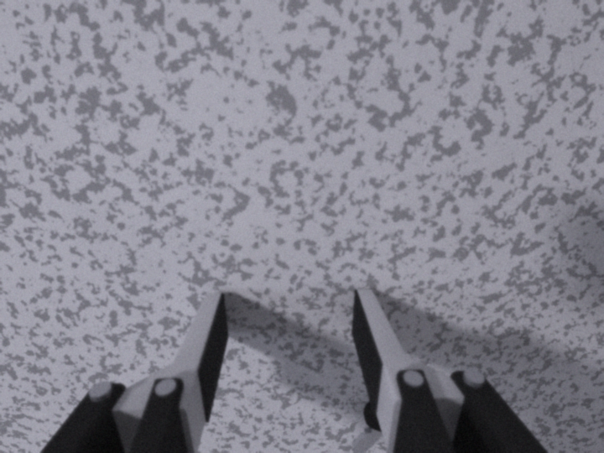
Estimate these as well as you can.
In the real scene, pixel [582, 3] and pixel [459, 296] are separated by 9.5 centimeters, point to point.
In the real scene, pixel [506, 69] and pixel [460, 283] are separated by 7.2 centimeters, point to point.
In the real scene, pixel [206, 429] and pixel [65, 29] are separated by 16.1 centimeters, point to point.
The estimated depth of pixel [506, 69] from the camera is 9.4 centimeters.
